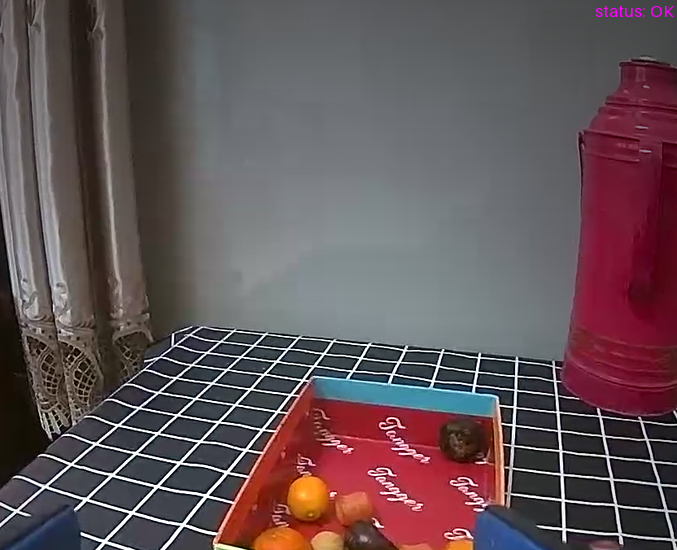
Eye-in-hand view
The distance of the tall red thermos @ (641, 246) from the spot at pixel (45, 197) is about 0.680 meters.
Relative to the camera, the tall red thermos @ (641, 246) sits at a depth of 0.520 meters.
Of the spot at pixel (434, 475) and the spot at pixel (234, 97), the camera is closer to the spot at pixel (434, 475).
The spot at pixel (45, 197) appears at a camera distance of 0.704 meters.
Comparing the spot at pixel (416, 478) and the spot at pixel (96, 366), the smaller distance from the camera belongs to the spot at pixel (416, 478).
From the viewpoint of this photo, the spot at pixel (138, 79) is 0.812 meters away.
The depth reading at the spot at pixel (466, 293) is 0.759 meters.
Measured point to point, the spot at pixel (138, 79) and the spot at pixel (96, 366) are 0.414 meters apart.
